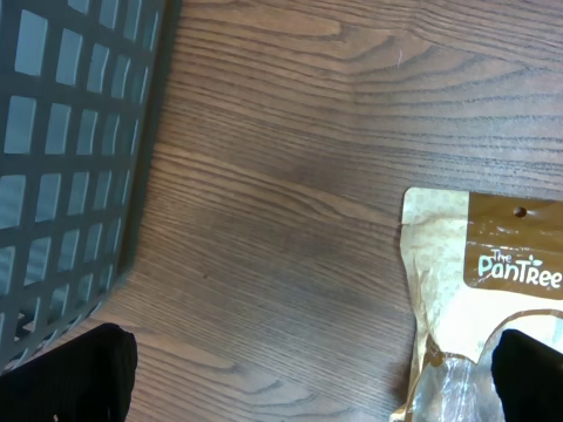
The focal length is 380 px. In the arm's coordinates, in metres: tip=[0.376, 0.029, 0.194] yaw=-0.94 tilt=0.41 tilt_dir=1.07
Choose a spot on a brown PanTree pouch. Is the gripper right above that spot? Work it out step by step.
Brown PanTree pouch: at (523, 264)
Going straight down, the gripper lands at: (356, 235)
Error right in the picture ~ 0.110 m
Error up in the picture ~ -0.011 m
Picture right, in the arm's axes = (cos(yaw), sin(yaw)) = (cos(-0.94), sin(-0.94)) = (0.590, -0.808)
Picture up, in the arm's axes = (-sin(yaw), cos(yaw)) = (0.808, 0.590)
Move = error right * picture right + error up * picture up = 0.110 * (0.590, -0.808) + (-0.011) * (0.808, 0.590) = (0.056, -0.095) m
Goal = tip + move = (0.376, 0.029) + (0.056, -0.095) = (0.432, -0.066) m
Distance to move = sqrt(0.056**2 + (-0.095)**2) = 0.110 m
Lined up (within 0.02 m)? 0.110 >= 0.02, so no
